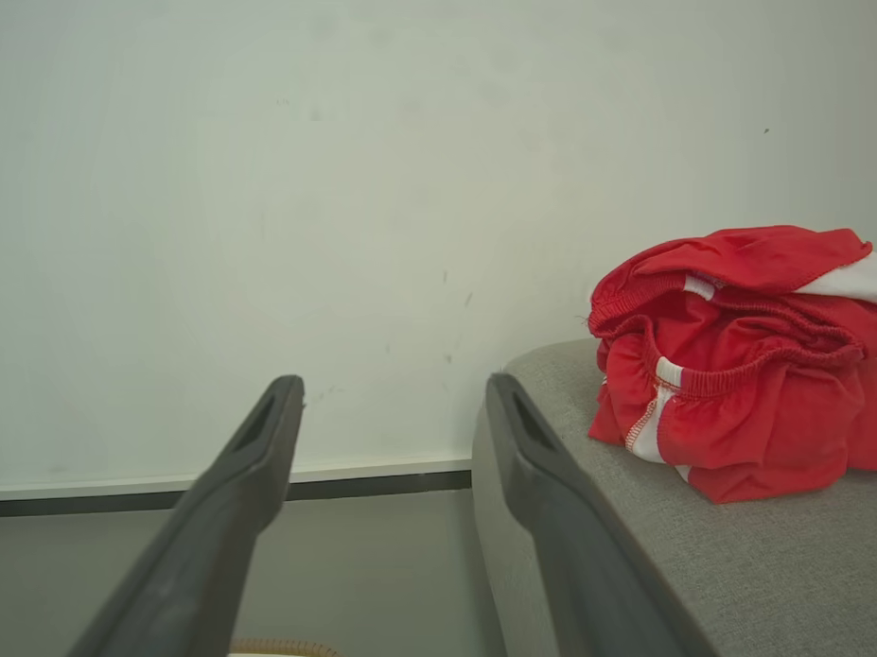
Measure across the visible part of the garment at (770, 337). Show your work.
True span ≈ 17.5 cm
Opposite edges: (769, 227), (773, 495)
Span in the image = √((773 − 769)² + (495 − 227)²) = 268 px
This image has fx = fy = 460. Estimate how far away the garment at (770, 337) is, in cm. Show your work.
Depth = focal length × true span / span in the image = 460 × 17.5 / 268 = 30.0 cm
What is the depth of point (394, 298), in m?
0.628
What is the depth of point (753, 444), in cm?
26.9
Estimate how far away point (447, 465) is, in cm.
74.5
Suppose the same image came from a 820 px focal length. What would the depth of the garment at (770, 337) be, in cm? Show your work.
Depth = focal length × true span / span in the image = 820 × 17.5 / 268 = 53.5 cm
